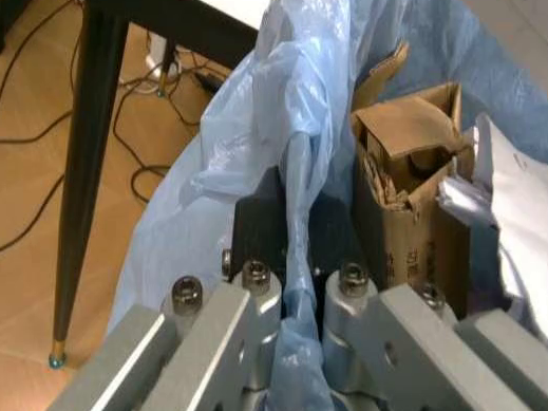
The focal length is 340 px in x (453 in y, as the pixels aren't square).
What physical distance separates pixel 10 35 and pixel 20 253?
63.7 centimetres

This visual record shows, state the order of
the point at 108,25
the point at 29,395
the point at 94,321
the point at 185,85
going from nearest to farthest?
the point at 108,25
the point at 29,395
the point at 94,321
the point at 185,85

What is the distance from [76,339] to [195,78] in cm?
84.7

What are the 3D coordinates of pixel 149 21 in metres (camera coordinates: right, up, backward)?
(-0.104, 0.115, -0.278)

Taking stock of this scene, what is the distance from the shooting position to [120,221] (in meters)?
0.964

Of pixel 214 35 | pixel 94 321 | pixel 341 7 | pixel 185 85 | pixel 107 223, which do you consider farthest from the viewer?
pixel 185 85

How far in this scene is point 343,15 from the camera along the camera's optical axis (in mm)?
125

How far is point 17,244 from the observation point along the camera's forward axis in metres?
0.827

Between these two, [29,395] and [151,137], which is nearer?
[29,395]

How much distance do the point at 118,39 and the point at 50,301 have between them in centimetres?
67.1

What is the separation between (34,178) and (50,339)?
35.6 centimetres

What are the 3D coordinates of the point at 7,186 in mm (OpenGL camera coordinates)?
(-711, 38, -878)

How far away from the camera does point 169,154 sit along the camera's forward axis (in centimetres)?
113.0

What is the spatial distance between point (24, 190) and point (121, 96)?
397mm

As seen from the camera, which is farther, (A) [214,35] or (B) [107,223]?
(B) [107,223]

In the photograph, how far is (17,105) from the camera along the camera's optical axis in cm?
99.1

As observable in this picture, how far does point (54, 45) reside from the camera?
114.3 centimetres

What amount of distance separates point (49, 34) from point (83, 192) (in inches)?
38.26

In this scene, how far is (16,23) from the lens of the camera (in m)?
1.121

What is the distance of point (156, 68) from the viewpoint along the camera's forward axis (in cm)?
126.4

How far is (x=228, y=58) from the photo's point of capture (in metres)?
0.286

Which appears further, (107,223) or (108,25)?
(107,223)

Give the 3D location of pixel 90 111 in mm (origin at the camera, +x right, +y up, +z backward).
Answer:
(-220, 84, -397)
